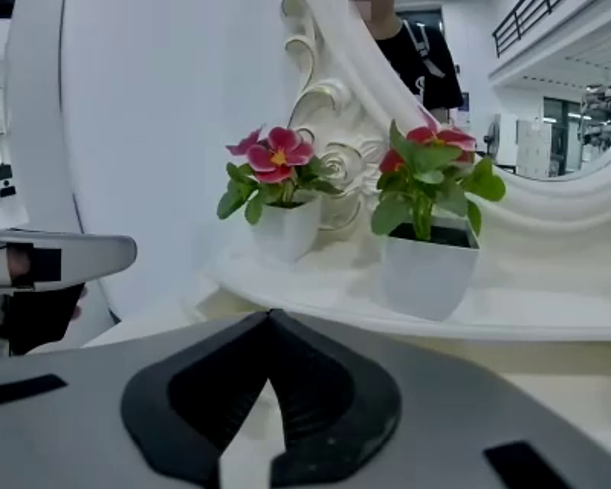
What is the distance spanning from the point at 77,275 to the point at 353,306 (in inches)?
7.81

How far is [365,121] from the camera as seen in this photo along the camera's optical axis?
0.228 metres

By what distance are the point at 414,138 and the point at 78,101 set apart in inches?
39.90

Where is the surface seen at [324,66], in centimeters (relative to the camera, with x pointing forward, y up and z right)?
(21.2, 19.7, 2.8)

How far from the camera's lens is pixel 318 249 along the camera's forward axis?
0.926 ft

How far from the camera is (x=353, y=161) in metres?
0.242

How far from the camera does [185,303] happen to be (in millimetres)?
321

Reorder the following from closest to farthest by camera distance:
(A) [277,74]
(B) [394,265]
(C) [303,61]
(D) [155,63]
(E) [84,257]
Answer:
(E) [84,257]
(B) [394,265]
(C) [303,61]
(A) [277,74]
(D) [155,63]

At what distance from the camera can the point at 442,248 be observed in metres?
0.142

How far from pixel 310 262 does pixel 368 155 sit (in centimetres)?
13.5

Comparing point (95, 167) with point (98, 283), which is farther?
point (98, 283)

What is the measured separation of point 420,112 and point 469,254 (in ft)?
0.483

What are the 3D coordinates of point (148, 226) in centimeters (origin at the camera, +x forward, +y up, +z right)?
(51.9, 3.2, -40.5)

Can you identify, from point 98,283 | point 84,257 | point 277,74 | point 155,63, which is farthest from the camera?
point 98,283

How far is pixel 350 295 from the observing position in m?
0.209

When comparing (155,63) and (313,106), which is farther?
(155,63)

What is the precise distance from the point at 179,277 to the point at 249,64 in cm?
50.9

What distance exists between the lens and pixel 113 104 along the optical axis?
407mm

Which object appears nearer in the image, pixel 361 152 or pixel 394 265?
pixel 394 265

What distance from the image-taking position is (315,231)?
27.0 centimetres

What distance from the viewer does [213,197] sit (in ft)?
1.288

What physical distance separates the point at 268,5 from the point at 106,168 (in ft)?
2.145

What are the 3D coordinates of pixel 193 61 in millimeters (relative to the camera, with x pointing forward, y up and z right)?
(291, 314, -191)
